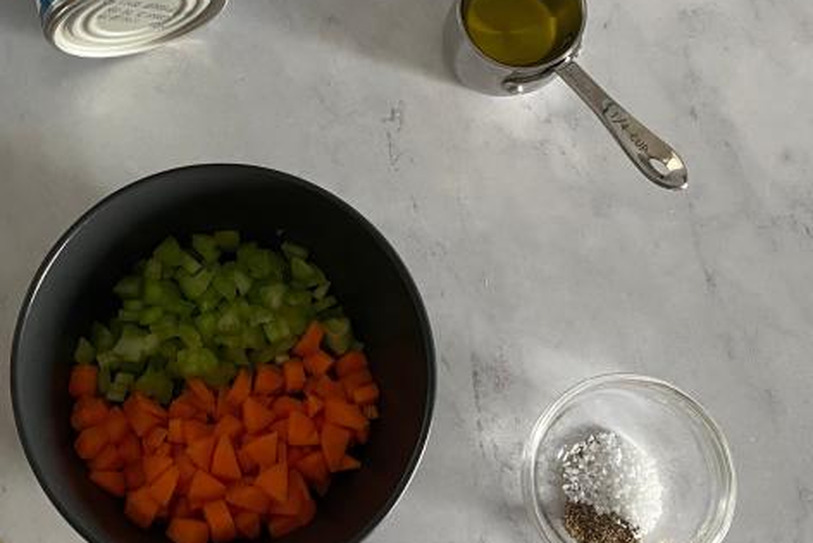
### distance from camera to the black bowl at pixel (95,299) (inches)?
22.1

